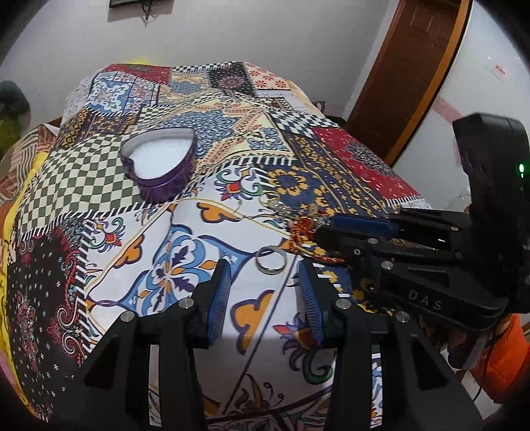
Q1. If the image centre were the origin and the x-axis pointed left, would the purple heart-shaped box at (x=159, y=157)'s x value be positive or negative?
[A] positive
[B] negative
A1. [A]

Q2. Suppose a toy car drives from the purple heart-shaped box at (x=159, y=157) straight to the photo's right side. Does it have to cross the middle of the photo?
[A] no
[B] yes
A2. [B]

